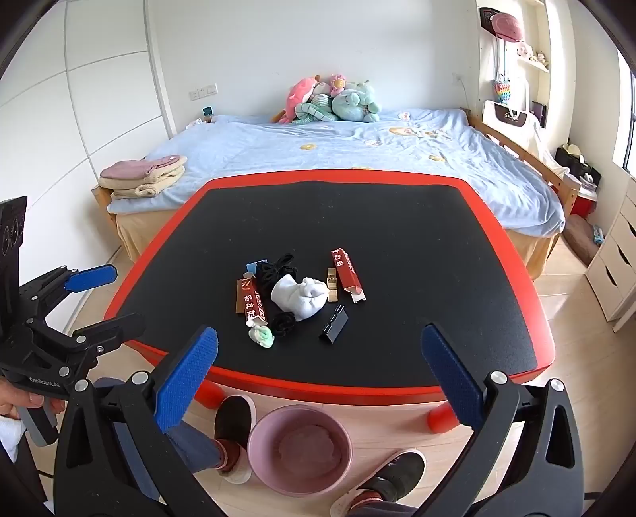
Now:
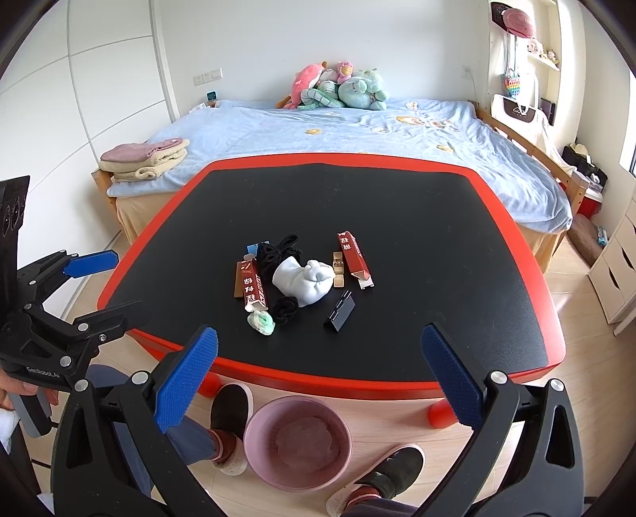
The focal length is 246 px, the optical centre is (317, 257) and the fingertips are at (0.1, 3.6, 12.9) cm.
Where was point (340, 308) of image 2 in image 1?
[334, 321]
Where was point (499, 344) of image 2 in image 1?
[487, 349]
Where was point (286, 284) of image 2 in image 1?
[283, 300]
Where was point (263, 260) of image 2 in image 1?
[262, 278]
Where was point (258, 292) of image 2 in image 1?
[257, 308]
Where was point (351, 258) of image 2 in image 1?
[344, 274]
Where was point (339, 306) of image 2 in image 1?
[333, 319]
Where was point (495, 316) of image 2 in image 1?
[483, 322]
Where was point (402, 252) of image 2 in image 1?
[393, 266]
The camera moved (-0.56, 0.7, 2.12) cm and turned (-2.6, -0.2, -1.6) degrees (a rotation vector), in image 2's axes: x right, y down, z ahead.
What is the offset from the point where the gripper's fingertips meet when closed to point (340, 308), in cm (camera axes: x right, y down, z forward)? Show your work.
Match in image 1: (334, 321)
Lens distortion: small
With the camera's turn undone = (334, 321) rotated by (2.6, 0.2, 1.6) degrees = (333, 310)
Shift in x = 333 - 340 = -7 px, too small to triangulate
Depth: about 24.5 cm
Right of the camera = (x - centre x) * depth / focal length = (340 - 317) * 24.5 / 246 = 2.3 cm
Down from the camera = (y - centre y) * depth / focal length = (308 - 257) * 24.5 / 246 = 5.1 cm
Offset = (right, down, depth) - fingertips = (2.3, 5.1, 24.5) - (0.1, 3.6, 12.9) = (2.2, 1.5, 11.6) cm
Between the fingers? no
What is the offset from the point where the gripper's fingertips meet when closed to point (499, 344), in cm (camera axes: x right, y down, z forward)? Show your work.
Match in image 1: (487, 349)
Lens distortion: too large to triangulate
Depth: about 20.7 cm
Right of the camera: about 20.6 cm
Down from the camera: about 9.8 cm
Offset = (right, down, depth) - fingertips = (20.6, 9.8, 20.7) - (0.1, 3.6, 12.9) = (20.5, 6.2, 7.8) cm
Between the fingers? no
